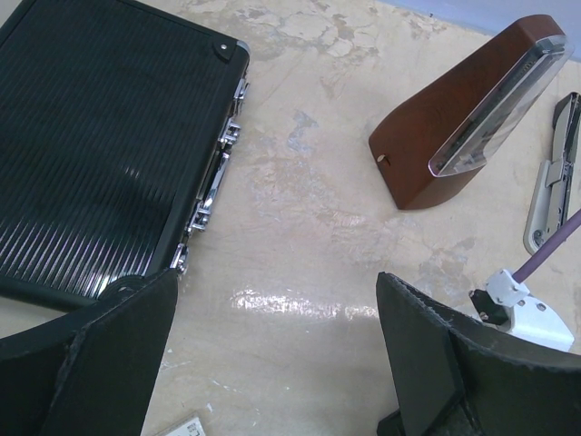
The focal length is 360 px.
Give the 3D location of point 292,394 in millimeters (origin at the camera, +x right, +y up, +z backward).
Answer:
(-3, -157, -319)

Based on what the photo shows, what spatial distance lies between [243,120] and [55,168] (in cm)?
19.6

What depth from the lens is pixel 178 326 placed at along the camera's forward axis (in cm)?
31.5

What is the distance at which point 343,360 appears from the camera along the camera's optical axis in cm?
34.1

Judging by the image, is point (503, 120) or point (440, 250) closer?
point (503, 120)

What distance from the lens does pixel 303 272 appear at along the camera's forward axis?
0.360 meters

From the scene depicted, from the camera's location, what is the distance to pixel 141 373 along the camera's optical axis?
0.111 metres

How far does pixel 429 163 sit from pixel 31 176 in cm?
34.9

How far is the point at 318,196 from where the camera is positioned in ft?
1.293

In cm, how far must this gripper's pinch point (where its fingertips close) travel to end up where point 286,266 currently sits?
21.1

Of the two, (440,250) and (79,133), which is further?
(440,250)

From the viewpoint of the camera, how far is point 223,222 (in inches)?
14.07

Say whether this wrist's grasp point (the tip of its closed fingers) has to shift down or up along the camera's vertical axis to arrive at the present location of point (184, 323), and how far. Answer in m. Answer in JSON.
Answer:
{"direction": "down", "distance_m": 0.068}

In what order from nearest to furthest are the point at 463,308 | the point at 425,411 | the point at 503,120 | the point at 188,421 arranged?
the point at 425,411, the point at 188,421, the point at 503,120, the point at 463,308

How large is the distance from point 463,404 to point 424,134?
0.318 m

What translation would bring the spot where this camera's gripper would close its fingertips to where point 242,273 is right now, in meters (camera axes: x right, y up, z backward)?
(-0.044, -0.027, -0.197)

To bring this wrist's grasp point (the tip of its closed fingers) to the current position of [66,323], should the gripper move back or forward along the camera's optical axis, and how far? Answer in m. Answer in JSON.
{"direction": "back", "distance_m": 0.061}

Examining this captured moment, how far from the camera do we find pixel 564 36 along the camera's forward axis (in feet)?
0.870

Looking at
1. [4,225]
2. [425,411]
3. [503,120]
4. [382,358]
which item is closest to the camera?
[425,411]

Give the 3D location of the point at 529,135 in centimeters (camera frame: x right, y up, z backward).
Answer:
(34.4, 12.6, -51.7)

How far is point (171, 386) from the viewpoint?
0.298m

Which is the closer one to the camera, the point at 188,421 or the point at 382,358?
the point at 188,421

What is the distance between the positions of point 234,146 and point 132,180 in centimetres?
13.1

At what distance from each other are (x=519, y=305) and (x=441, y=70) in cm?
39.7

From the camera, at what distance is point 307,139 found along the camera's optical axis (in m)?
0.416

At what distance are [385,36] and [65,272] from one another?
0.496m

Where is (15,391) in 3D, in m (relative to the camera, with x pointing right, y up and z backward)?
(-0.049, -0.030, -0.061)
